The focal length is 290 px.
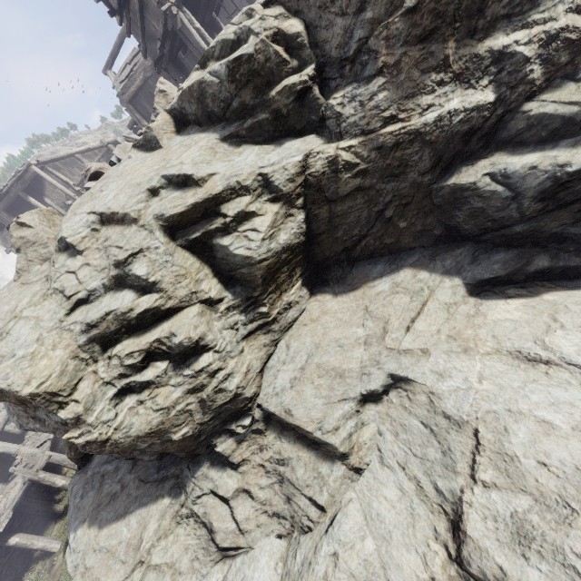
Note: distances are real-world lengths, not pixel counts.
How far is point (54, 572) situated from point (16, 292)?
13702mm

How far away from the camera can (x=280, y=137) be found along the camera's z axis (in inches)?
188

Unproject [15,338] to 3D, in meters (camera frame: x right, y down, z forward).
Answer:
(-3.87, 0.67, 4.09)

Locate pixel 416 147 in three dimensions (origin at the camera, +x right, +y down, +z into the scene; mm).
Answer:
(1772, -2015, 4094)

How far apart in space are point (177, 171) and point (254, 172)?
1115mm

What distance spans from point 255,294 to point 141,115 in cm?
2104

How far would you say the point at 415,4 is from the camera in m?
3.50

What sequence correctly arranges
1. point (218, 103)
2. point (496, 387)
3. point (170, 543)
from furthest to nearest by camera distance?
point (170, 543), point (218, 103), point (496, 387)

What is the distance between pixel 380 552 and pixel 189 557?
3492mm

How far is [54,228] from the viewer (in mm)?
5340

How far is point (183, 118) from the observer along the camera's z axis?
5.26 m

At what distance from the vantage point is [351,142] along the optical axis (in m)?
4.25

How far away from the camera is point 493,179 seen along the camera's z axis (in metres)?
4.06

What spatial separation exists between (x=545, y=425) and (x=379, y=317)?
7.57ft

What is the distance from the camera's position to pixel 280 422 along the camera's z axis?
4.72 m

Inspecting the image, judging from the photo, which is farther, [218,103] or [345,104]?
[218,103]

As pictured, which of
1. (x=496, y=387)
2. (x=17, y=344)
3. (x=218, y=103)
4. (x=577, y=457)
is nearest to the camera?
(x=577, y=457)

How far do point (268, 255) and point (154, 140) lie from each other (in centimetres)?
312

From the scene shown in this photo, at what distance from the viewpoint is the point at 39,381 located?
380cm

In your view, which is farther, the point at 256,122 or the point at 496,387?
the point at 256,122

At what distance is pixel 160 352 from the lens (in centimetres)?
428

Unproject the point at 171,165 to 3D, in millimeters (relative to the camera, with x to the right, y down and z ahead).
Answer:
(-1817, -1900, 4422)
